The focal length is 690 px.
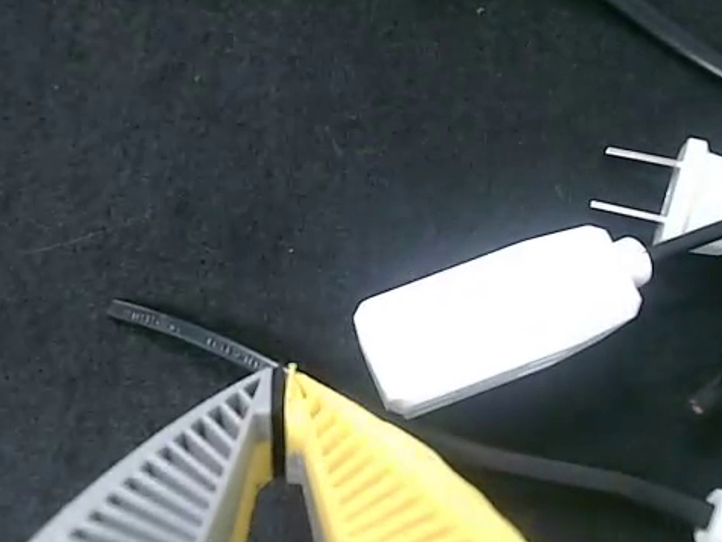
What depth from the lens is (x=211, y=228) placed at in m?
0.156

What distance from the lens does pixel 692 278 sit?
0.506ft

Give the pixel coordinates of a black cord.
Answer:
(173,328)

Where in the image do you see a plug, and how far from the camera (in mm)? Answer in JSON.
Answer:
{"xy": [687, 192], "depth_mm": 146}

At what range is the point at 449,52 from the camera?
0.167 meters

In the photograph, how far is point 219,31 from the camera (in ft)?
0.552

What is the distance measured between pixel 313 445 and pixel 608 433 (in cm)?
7.1

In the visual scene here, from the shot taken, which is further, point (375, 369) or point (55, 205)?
point (55, 205)

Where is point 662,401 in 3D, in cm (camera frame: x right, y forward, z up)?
(6.2, 14.8, -2.7)

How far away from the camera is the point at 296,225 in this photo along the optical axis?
156 millimetres

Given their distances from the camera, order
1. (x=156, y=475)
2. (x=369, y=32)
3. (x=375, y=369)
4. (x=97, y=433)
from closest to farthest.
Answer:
(x=156, y=475) → (x=375, y=369) → (x=97, y=433) → (x=369, y=32)

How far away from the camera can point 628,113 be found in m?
0.164

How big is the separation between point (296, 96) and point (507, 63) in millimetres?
50

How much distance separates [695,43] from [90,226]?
0.482 feet

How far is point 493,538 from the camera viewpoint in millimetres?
85

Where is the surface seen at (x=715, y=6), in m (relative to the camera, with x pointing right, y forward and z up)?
(0.084, 0.170, 0.062)

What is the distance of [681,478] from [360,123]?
102 mm

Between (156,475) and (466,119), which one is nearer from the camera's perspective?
(156,475)

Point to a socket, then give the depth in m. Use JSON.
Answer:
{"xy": [498, 324], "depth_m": 0.124}

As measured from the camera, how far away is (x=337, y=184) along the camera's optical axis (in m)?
0.159
